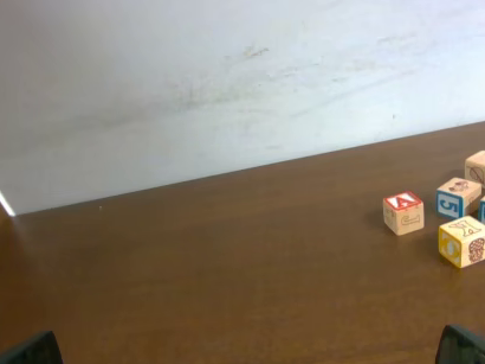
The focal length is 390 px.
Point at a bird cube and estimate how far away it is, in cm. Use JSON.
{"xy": [465, 235], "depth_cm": 32.4}
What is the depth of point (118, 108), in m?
0.614
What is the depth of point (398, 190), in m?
0.472
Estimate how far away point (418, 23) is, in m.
0.524
